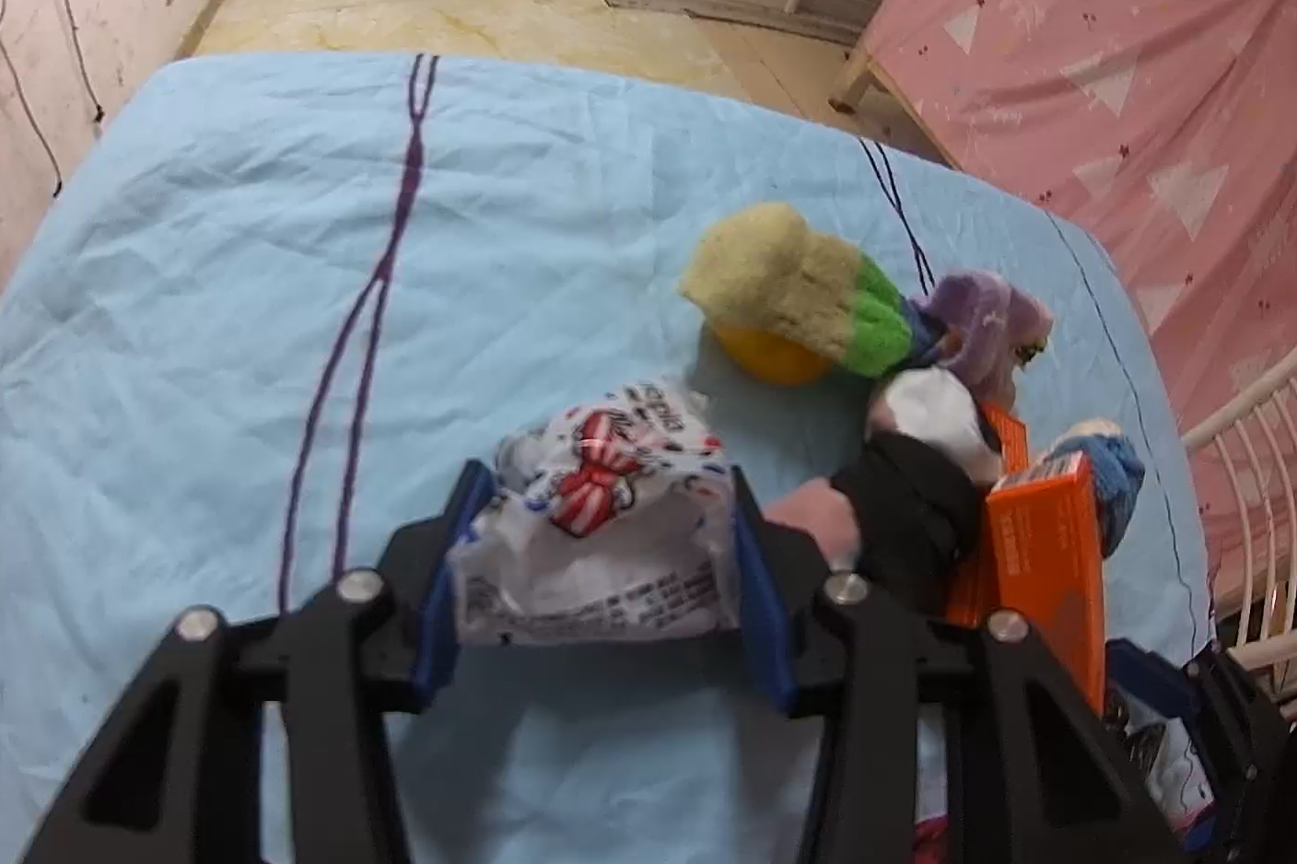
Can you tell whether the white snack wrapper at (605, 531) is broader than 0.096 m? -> No.
